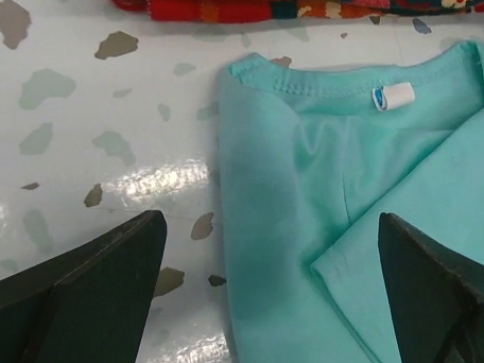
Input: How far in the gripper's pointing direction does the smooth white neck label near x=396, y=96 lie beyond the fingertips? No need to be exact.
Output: approximately 4 inches
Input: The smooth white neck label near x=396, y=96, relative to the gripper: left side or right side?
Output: right
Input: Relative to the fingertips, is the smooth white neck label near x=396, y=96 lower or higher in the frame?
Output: higher
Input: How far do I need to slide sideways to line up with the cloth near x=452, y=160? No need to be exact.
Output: right 4 inches
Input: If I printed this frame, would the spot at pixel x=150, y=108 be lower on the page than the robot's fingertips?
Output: no
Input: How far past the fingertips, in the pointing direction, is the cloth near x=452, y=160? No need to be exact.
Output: approximately 3 inches
